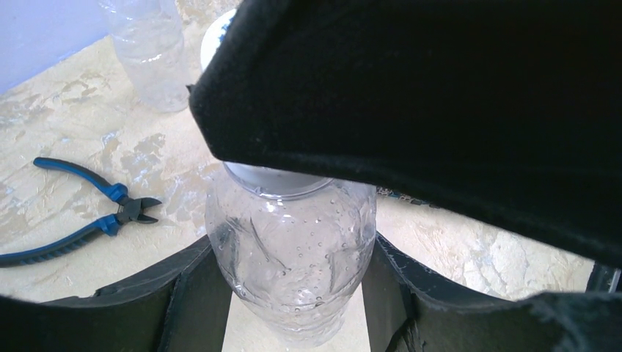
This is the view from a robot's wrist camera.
Q: Estimate how far from the lens the spot at pixel (121, 212) is. [millimetres] Reply in plain English.
A: Seen from the camera, the spot at pixel (121, 212) lies at a depth of 331 millimeters.
Q: Estimate how far from the lens the spot at pixel (227, 212) is. [millimetres] Reply in plain English.
A: Seen from the camera, the spot at pixel (227, 212) lies at a depth of 85 millimeters.
Q: Estimate how far from the lens the spot at pixel (92, 228) is. [millimetres] Reply in plain English.
A: Seen from the camera, the spot at pixel (92, 228) lies at a depth of 318 millimeters.
Q: Estimate how far from the lens the spot at pixel (364, 114) is. [millimetres] Reply in plain English.
A: Seen from the camera, the spot at pixel (364, 114) lies at a depth of 40 millimeters.
Q: Estimate how far from the lens the spot at pixel (132, 270) is. [millimetres] Reply in plain English.
A: Seen from the camera, the spot at pixel (132, 270) lies at a depth of 324 millimeters.
Q: Estimate how far from the lens the spot at pixel (478, 237) is. [millimetres] Reply in plain English.
A: Seen from the camera, the spot at pixel (478, 237) lies at a depth of 389 millimeters.
Q: In this picture, how far from the camera is the spot at pixel (517, 243) (millimetres)? Reply in plain English.
A: In camera coordinates, the spot at pixel (517, 243) has a depth of 392 millimeters.
Q: Can you measure the spot at pixel (227, 212) to the spot at pixel (121, 212) (millimetres)? Reply in plain English.
A: The distance separating the spot at pixel (227, 212) and the spot at pixel (121, 212) is roughly 307 millimeters.
